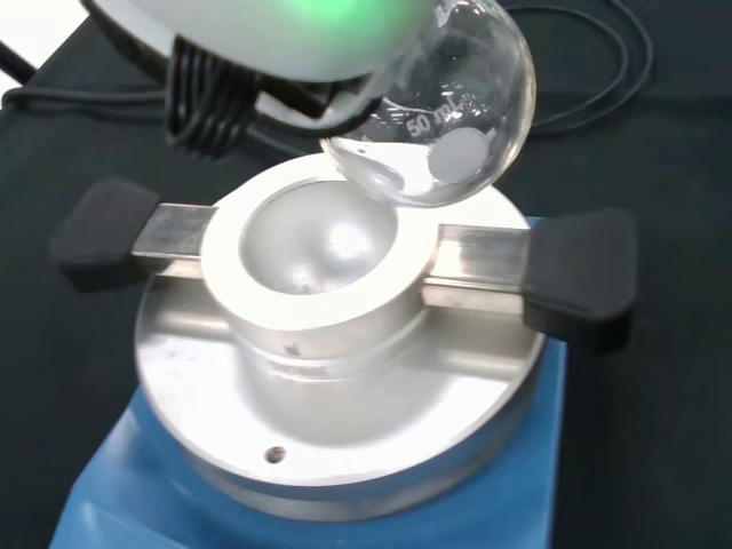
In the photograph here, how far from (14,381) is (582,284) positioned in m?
0.301

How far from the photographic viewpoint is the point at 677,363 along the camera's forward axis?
0.314m

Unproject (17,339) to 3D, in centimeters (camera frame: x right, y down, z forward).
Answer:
(-19.1, 3.5, 38.4)

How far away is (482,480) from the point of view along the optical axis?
0.227 meters

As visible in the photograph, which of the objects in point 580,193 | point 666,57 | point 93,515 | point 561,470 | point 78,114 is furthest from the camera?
point 78,114

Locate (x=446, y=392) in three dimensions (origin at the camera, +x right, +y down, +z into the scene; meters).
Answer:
(0.023, 0.036, 0.212)

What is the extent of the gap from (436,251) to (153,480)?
5.05 inches

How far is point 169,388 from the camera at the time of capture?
0.229 meters

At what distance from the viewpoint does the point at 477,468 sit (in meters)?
0.223

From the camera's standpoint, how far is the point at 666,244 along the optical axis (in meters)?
0.356

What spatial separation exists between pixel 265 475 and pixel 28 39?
0.601 meters

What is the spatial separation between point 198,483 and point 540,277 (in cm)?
13.6

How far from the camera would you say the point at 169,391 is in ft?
0.749

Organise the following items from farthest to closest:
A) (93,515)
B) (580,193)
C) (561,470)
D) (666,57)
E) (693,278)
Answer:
(666,57), (580,193), (693,278), (561,470), (93,515)

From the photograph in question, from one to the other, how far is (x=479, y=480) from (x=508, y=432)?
18 mm

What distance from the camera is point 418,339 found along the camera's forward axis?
22.3 cm

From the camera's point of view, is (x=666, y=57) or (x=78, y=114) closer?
(x=666, y=57)

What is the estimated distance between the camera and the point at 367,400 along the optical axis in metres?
0.215

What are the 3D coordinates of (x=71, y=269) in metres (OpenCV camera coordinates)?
(-0.103, -0.002, 0.243)

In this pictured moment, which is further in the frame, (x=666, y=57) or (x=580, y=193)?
(x=666, y=57)

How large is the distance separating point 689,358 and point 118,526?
24.4 centimetres

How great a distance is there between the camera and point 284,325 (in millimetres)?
207

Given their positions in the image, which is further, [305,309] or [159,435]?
[159,435]
